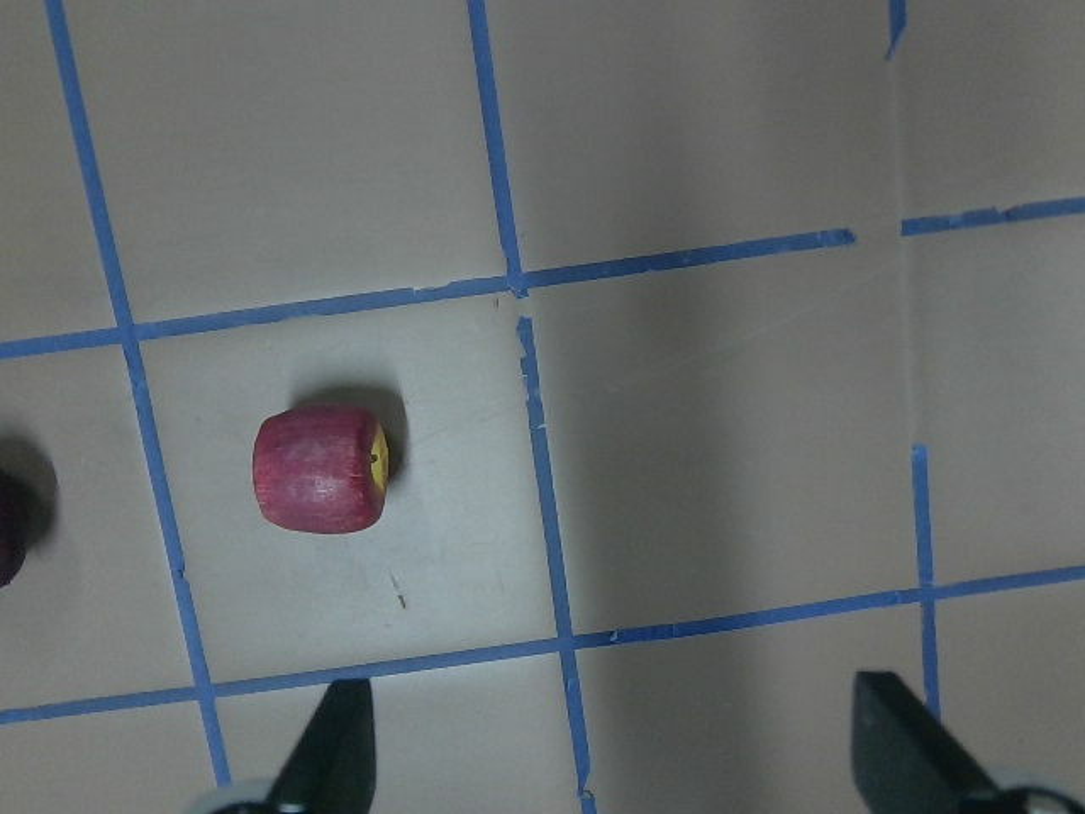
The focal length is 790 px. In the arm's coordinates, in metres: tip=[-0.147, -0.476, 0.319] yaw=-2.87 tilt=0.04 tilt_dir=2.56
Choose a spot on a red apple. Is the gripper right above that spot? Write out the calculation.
Red apple: pixel (322, 453)
Spot straight below the gripper: (554, 423)
Gap right in the picture ≈ -0.128 m
Gap up in the picture ≈ -0.003 m
Picture right, in the arm's axes = (cos(yaw), sin(yaw)) = (cos(-2.87), sin(-2.87)) = (-0.963, -0.268)
Picture up, in the arm's axes = (-sin(yaw), cos(yaw)) = (0.268, -0.963)
Move = gap right · picture right + gap up · picture up = -0.128 · (-0.963, -0.268) + (-0.003) · (0.268, -0.963) = (0.122, 0.037) m
Goal = tip + move = (-0.147, -0.476) + (0.122, 0.037) = (-0.025, -0.439) m
Length of the move = √(0.122² + 0.037²) = 0.127 m
Lined up (within 0.02 m)? 0.127 ≥ 0.02, so no
